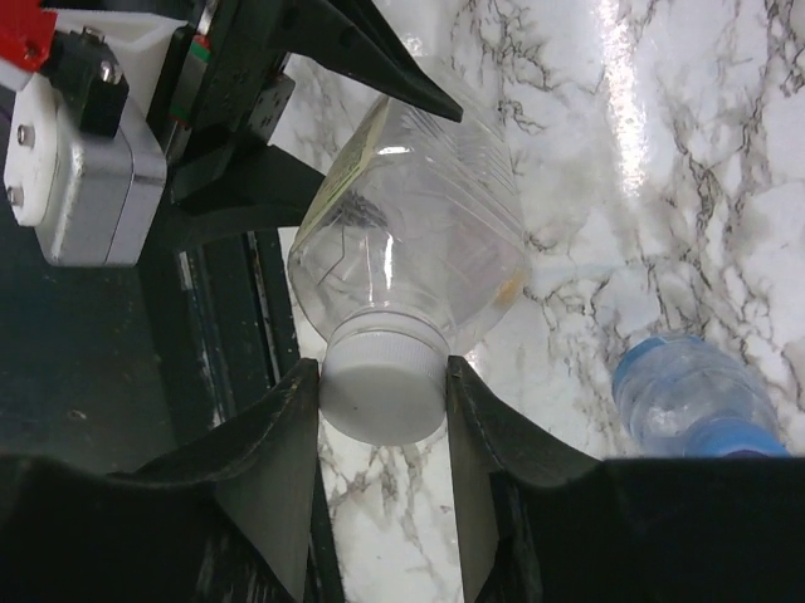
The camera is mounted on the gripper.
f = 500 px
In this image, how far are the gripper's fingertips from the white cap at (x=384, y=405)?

approx 11mm

